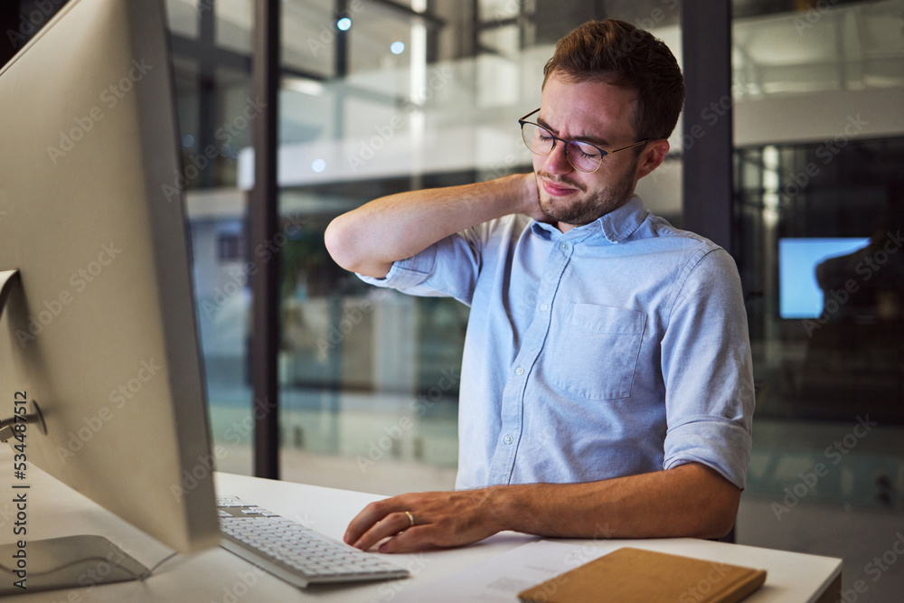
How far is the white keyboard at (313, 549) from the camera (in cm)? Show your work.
Edges: (217, 498), (404, 578)
Actual span ≈ 24.9 cm
Span in pixels = sqrt((404 - 217)^2 + (578 - 498)^2) = 203 px
Focal length ≈ 740 px
Depth = focal length * actual span / span in pixels = 740 * 24.9 / 203 = 90.8 cm
